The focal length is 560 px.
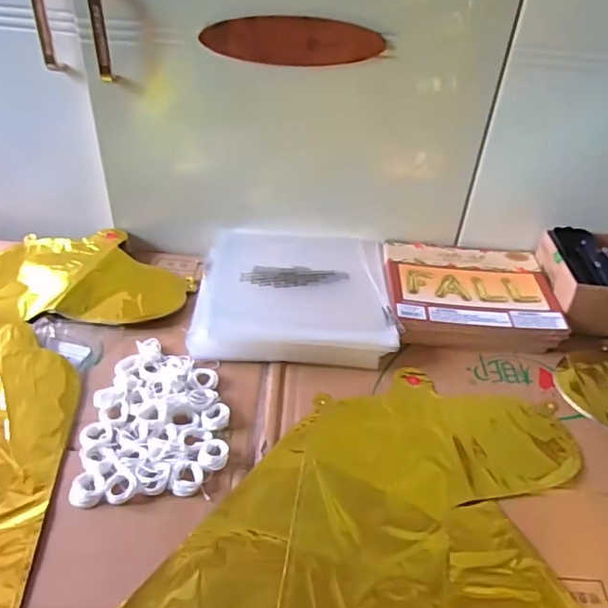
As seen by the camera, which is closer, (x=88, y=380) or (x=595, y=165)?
(x=88, y=380)

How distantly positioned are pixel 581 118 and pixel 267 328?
1.444ft

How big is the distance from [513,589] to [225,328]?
0.358 metres

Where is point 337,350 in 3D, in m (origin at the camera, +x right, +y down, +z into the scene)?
(0.037, 0.051, 0.616)

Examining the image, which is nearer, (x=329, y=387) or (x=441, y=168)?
(x=329, y=387)

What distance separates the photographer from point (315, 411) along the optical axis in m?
0.556

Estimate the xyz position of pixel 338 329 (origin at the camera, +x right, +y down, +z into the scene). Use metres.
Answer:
(0.039, 0.028, 0.628)

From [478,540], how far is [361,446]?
4.86 inches

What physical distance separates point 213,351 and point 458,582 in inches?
12.24

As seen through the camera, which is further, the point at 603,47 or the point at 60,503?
the point at 603,47

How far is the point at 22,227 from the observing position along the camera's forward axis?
869 mm

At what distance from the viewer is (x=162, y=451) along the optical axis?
19.73 inches

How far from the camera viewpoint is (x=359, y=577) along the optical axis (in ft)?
1.408

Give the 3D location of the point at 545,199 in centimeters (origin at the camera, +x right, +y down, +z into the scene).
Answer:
(31.2, -13.6, 73.2)

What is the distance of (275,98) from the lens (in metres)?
0.772

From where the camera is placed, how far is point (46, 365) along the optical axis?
57.9 centimetres

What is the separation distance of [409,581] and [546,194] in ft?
1.697

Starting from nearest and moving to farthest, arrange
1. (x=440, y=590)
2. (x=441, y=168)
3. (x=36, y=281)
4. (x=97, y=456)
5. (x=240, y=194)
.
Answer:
(x=440, y=590) < (x=97, y=456) < (x=36, y=281) < (x=240, y=194) < (x=441, y=168)

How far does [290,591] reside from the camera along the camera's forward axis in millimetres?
421

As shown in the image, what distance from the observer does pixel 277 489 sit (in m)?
0.487

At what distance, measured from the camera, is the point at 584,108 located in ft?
2.144

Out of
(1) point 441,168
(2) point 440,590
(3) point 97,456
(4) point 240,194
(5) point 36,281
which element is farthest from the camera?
(1) point 441,168

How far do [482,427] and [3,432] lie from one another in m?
0.451
